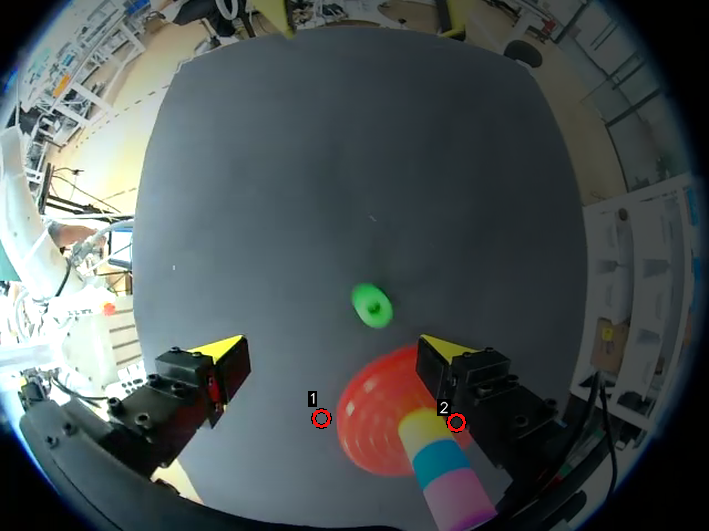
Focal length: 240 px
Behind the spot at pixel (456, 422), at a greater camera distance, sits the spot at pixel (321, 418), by 14.1cm.
